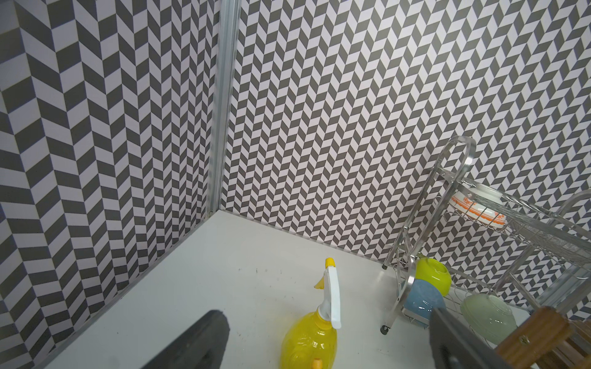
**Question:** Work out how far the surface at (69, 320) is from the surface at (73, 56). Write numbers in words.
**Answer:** thirty-six centimetres

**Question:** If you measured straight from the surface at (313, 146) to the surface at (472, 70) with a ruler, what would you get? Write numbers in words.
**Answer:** forty centimetres

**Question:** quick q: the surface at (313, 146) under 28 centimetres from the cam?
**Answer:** nope

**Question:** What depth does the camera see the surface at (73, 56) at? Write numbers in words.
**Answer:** twenty-three centimetres

